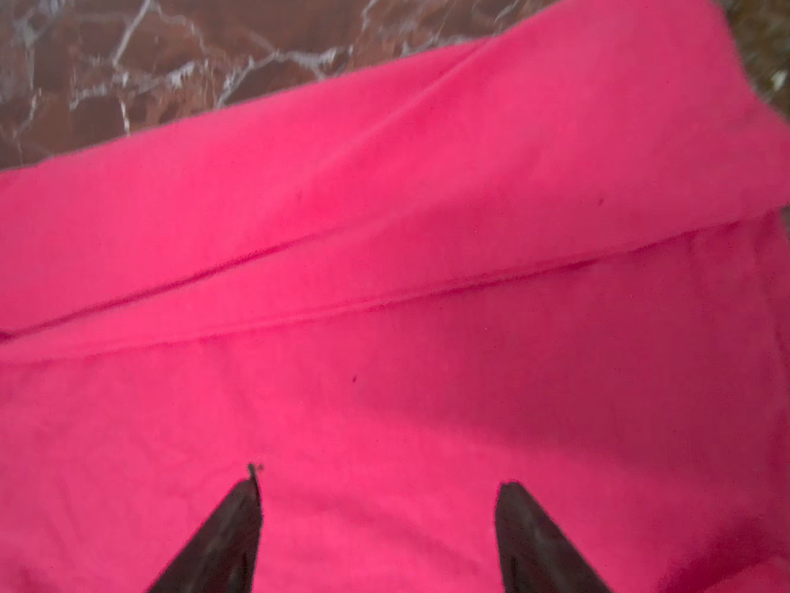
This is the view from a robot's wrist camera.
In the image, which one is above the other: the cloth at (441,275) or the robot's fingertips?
The cloth at (441,275)
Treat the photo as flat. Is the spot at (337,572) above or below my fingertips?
Below
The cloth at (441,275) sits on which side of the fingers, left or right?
Right
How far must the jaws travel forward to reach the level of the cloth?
About 9.7 centimeters
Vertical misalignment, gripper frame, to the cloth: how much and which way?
Up by 0.6 centimeters
